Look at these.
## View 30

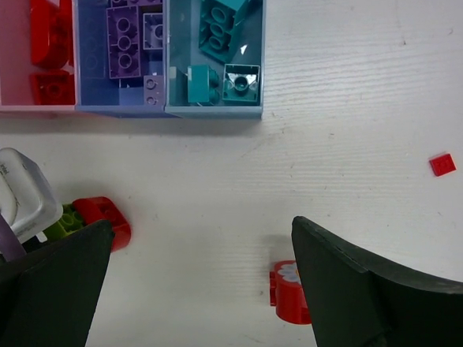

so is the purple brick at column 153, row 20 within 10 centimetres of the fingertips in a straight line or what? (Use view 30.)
No
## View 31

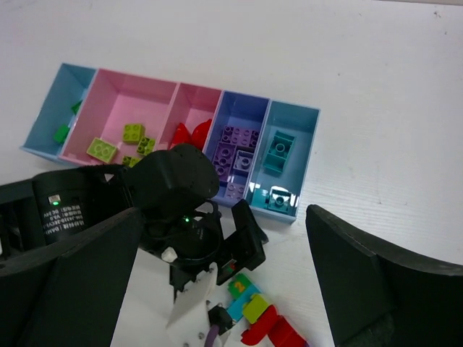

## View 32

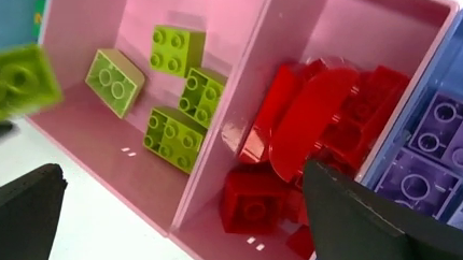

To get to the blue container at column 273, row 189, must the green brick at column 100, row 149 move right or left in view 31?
Right
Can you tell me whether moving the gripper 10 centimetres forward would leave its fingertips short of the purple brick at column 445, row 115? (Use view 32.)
No
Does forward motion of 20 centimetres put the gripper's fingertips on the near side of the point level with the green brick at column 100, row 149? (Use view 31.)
Yes
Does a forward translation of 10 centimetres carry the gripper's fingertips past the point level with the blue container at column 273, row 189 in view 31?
No
